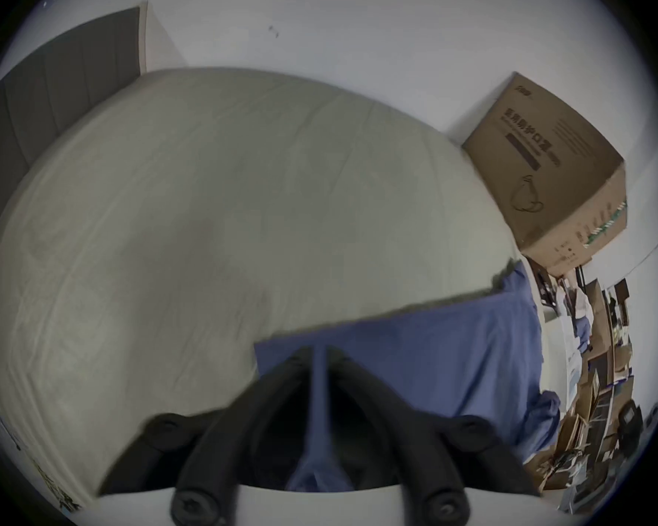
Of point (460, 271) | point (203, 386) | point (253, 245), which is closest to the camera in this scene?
point (203, 386)

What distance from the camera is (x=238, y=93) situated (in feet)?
1.277

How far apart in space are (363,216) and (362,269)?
8.7 cm

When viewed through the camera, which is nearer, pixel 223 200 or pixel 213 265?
pixel 213 265

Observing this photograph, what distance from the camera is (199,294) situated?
0.583 feet

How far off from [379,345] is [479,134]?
101.4cm

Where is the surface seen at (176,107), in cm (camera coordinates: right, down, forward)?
(-34.7, -35.6, 30.5)

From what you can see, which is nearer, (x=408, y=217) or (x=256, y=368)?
(x=256, y=368)

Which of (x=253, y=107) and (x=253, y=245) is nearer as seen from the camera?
(x=253, y=245)

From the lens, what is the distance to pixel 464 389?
20.8cm

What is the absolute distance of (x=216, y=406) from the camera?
13.7cm

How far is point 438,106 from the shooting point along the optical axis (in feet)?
2.099

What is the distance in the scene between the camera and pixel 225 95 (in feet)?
1.210

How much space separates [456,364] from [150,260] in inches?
15.06

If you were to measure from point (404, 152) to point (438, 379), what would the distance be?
19.14 inches

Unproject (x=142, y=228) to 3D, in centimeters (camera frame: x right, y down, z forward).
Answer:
(-21.9, -3.9, 18.1)

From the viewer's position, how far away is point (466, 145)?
752 mm

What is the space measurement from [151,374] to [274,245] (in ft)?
0.611

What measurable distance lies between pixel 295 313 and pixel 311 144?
0.303 m

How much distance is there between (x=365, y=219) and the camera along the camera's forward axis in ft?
0.962

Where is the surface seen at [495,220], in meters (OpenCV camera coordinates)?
(0.491, -0.120, 0.490)

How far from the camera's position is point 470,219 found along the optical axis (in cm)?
41.9

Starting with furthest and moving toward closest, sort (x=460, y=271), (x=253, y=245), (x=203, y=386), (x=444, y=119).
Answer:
1. (x=444, y=119)
2. (x=460, y=271)
3. (x=253, y=245)
4. (x=203, y=386)
